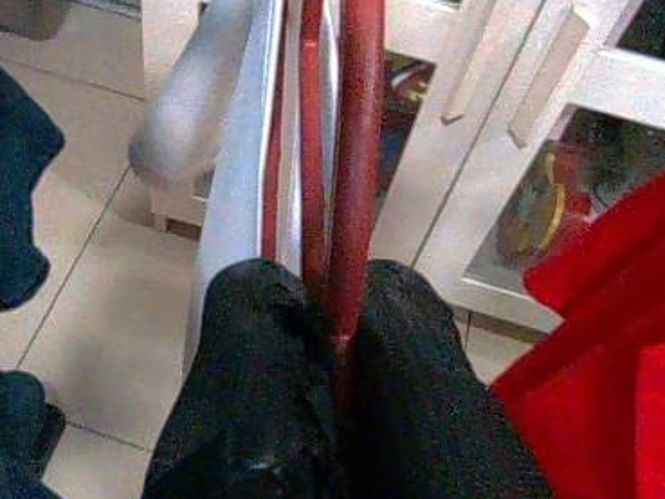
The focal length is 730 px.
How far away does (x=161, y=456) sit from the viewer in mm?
68

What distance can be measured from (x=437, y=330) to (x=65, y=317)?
36.20 inches

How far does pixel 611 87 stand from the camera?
26.17 inches

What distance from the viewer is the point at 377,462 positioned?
2.69 inches

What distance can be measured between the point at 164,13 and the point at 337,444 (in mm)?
682

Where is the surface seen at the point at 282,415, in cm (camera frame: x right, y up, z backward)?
(-0.5, -1.5, -6.4)

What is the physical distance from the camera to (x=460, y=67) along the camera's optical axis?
0.653 metres

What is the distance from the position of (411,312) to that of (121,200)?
3.331ft

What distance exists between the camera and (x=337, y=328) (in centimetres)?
7.8

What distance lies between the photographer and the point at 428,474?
0.064 metres

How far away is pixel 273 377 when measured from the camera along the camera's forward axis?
67 mm

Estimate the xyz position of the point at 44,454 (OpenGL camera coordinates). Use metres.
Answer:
(-0.337, -0.240, -0.823)

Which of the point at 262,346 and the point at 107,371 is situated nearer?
the point at 262,346

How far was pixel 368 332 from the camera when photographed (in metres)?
0.078

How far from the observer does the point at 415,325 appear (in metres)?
0.078

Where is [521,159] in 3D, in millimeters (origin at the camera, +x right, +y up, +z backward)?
(184, 89, -730)

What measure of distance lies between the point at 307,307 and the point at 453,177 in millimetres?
707

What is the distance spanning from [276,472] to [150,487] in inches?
0.55
